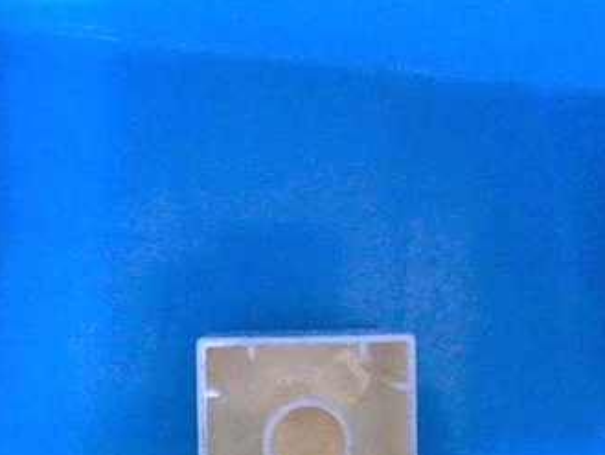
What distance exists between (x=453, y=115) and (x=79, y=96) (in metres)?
0.07

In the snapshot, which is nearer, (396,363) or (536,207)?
(396,363)

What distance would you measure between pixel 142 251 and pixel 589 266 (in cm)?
7.9

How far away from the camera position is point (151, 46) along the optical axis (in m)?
0.13

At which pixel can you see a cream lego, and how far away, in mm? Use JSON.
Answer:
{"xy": [308, 446], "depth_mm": 106}

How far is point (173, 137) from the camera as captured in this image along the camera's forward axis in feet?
0.41

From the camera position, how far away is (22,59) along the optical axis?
123 mm

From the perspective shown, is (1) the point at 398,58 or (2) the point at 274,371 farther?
(1) the point at 398,58

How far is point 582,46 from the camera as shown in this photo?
0.389 ft

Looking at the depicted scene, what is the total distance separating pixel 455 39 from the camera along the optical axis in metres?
0.12

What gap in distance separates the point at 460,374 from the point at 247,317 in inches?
1.54

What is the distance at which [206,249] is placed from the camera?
0.13 m

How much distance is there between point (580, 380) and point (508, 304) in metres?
0.02

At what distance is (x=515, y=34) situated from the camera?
4.57 inches

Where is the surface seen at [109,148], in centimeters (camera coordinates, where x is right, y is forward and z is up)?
(-3.3, 12.4, 1.3)

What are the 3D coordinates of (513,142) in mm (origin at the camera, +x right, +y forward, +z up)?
(38, 129, 15)

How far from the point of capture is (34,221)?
12.3 centimetres
